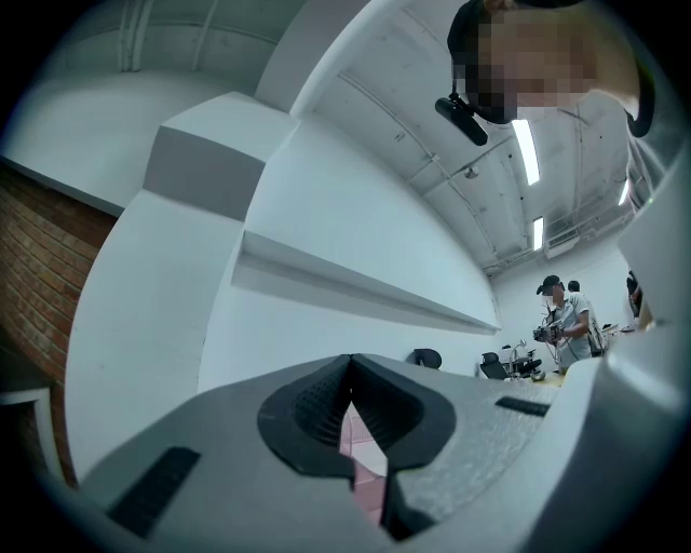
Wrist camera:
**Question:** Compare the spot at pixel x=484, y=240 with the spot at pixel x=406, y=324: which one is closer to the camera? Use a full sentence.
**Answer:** Of the spot at pixel x=484, y=240 and the spot at pixel x=406, y=324, nearest the camera position is the spot at pixel x=406, y=324.

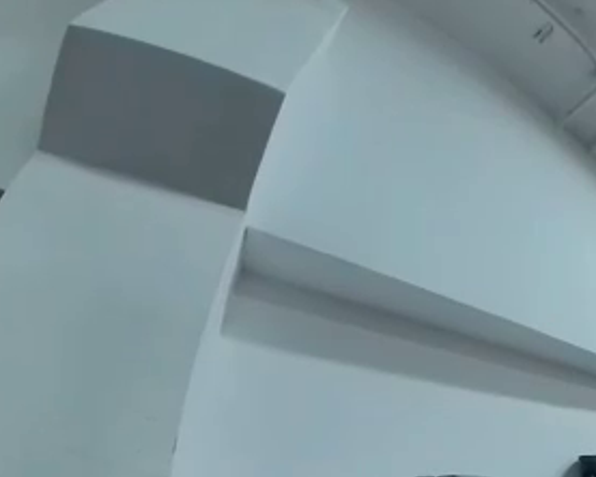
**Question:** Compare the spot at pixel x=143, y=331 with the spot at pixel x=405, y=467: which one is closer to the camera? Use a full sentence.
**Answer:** Of the spot at pixel x=143, y=331 and the spot at pixel x=405, y=467, nearest the camera position is the spot at pixel x=143, y=331.

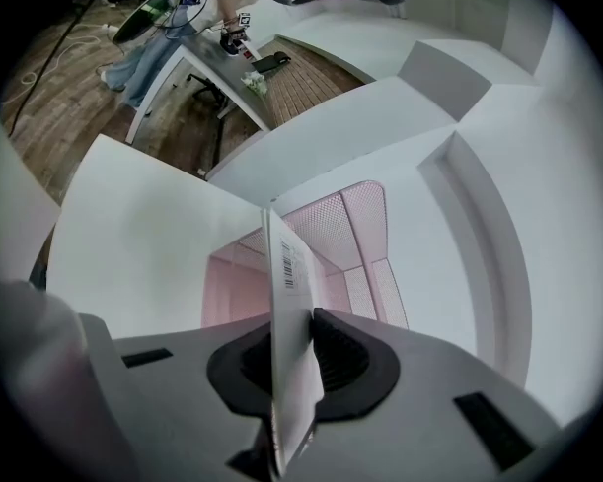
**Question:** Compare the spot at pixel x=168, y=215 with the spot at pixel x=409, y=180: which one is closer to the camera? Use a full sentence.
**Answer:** Of the spot at pixel x=168, y=215 and the spot at pixel x=409, y=180, nearest the camera position is the spot at pixel x=168, y=215.

